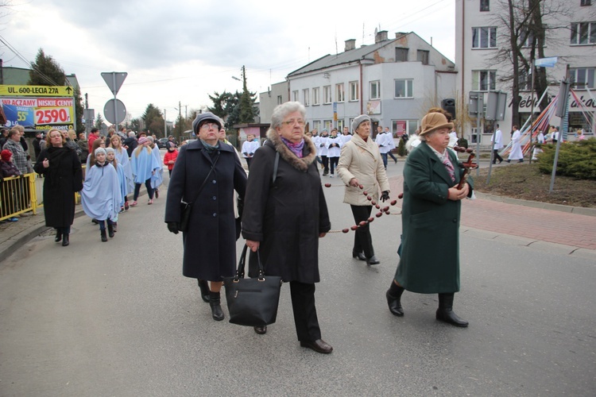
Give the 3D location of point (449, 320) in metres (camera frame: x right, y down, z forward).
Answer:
(1.38, 1.12, 4.61)

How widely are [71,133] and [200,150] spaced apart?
31.3ft

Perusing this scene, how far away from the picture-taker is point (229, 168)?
496 cm

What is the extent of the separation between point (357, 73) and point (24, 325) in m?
41.7

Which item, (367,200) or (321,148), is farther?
(321,148)

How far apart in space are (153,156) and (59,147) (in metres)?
4.47

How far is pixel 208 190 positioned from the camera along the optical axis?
4809mm

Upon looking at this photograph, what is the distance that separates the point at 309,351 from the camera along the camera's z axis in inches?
162

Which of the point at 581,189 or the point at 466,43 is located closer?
the point at 581,189

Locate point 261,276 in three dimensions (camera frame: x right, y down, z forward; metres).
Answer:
(-0.27, 0.58, 3.74)

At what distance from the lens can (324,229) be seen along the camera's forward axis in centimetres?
413

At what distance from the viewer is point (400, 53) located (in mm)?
45000

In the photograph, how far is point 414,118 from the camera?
42062mm

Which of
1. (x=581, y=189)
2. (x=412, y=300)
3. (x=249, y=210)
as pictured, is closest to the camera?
(x=249, y=210)

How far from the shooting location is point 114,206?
8.84 meters

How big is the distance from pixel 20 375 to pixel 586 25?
48.7 metres

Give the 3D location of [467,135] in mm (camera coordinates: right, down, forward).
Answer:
(13969, -5201, 41531)

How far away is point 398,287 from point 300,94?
1915 inches

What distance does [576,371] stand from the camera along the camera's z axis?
12.1 feet

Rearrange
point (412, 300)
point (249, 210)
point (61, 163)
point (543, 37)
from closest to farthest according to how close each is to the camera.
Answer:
1. point (249, 210)
2. point (412, 300)
3. point (61, 163)
4. point (543, 37)

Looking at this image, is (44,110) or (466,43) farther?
(466,43)

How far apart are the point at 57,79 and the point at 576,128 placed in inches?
1606

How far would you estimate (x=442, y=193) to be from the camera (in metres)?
4.26
